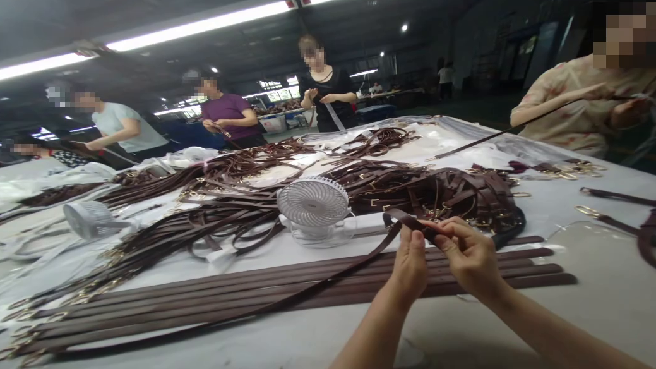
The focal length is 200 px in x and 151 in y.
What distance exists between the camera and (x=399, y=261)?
0.836ft

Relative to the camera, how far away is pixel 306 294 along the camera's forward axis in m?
0.367

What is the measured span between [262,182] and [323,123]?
1194mm

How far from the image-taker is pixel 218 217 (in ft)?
2.275

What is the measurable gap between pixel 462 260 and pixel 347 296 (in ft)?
0.757

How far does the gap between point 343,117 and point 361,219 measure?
1644 millimetres

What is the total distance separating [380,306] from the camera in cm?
23.7

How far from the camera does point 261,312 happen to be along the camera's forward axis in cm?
35.6

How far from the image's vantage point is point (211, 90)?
1.842 m

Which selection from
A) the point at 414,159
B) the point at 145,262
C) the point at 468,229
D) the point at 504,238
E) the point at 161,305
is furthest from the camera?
the point at 414,159

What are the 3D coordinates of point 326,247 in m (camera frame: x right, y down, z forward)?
(-0.002, 0.211, 0.493)

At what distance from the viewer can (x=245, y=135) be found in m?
2.184

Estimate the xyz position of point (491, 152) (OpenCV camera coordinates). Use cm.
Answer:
(64.8, -17.1, 72.2)

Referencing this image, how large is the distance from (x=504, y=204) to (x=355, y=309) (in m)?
0.427

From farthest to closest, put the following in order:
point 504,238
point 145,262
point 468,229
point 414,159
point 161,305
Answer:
point 414,159, point 145,262, point 161,305, point 504,238, point 468,229

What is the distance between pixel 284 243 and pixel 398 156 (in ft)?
2.356

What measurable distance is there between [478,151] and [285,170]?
0.934 m

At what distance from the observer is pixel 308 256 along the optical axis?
485mm

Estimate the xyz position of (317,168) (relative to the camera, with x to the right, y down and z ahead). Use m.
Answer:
(-0.046, -0.107, 1.064)

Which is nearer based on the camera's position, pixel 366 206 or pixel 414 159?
pixel 366 206

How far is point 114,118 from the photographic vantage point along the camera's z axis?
7.435 feet

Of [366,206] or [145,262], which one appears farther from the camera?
[145,262]
